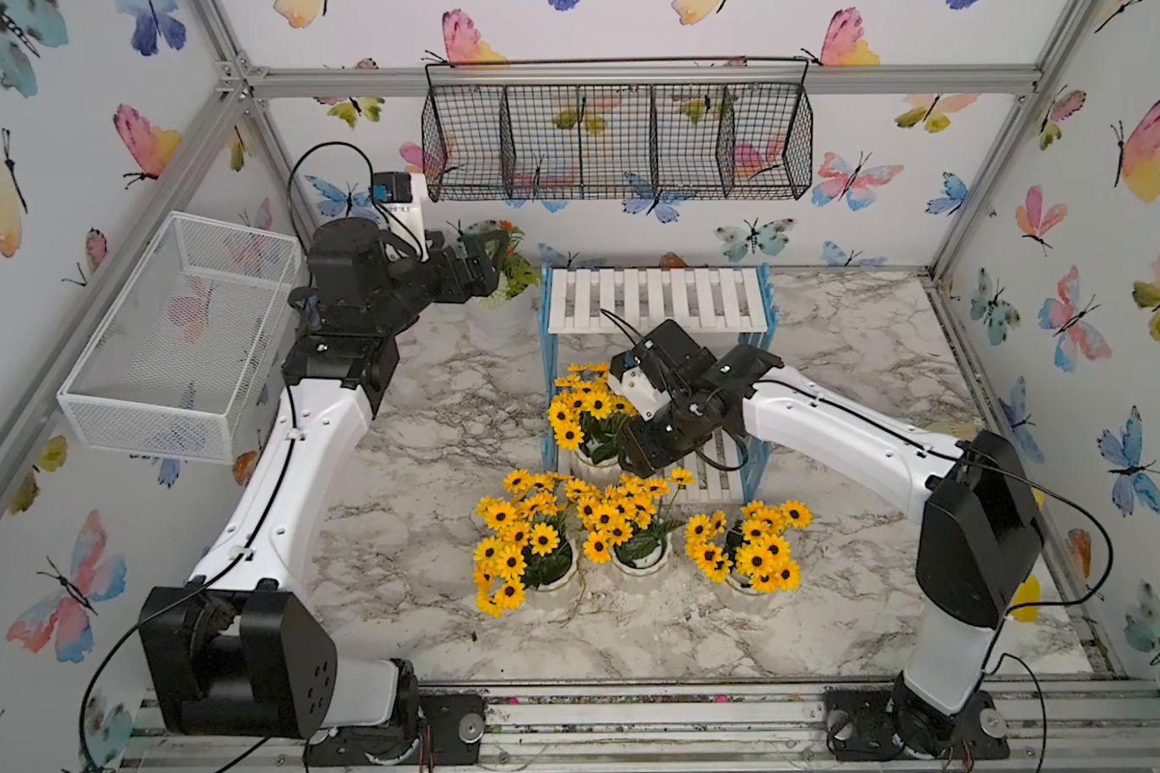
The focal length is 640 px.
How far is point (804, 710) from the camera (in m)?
0.768
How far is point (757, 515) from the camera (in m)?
0.787
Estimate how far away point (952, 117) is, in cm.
102.7
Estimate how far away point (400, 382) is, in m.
1.079
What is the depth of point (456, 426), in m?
1.023
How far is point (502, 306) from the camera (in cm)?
101.4
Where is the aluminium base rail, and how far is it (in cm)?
(664, 724), 76.6 cm
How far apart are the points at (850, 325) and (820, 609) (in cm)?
51.2
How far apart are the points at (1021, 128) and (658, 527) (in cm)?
83.1
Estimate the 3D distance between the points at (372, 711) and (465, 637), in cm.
21.9
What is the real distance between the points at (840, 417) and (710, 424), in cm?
13.0
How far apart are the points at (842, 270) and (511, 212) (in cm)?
64.6
